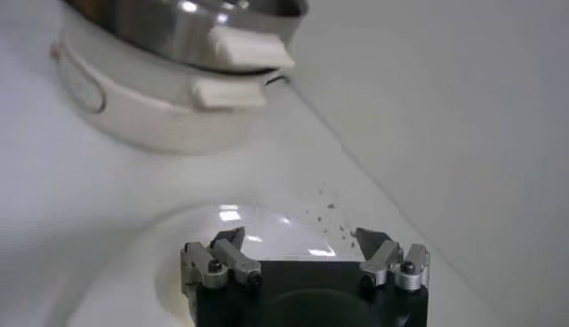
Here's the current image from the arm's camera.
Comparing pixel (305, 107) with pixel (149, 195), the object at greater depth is pixel (305, 107).
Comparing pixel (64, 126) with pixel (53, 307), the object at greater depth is pixel (64, 126).
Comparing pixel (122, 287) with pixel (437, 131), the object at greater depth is pixel (437, 131).
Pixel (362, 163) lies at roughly 0.57 metres from the camera.
